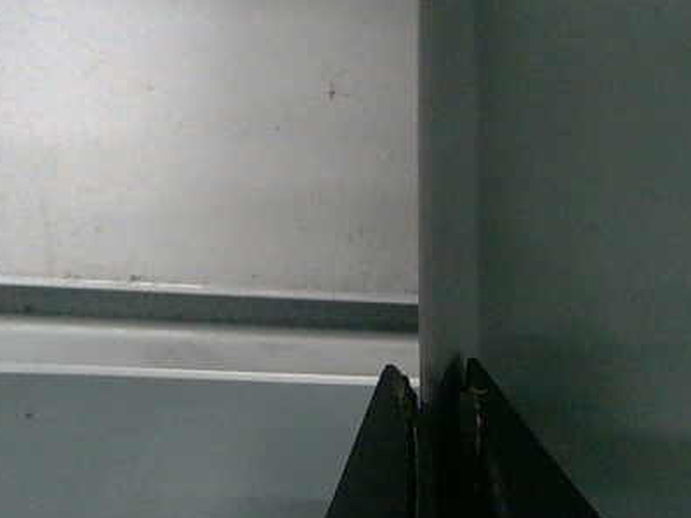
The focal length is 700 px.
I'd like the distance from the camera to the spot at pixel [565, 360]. The camera sees the spot at pixel [565, 360] at a depth of 4.2 in.
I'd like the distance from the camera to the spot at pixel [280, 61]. The camera sees the spot at pixel [280, 61] at a depth of 5.5 in.
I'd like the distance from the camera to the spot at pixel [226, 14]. The camera sees the spot at pixel [226, 14] at a depth of 5.5 in.
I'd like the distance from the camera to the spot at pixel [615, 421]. The camera sees the spot at pixel [615, 421] at a depth of 4.1 in.
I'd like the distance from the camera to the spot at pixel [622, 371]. The camera sees the spot at pixel [622, 371] at a depth of 4.2 in.
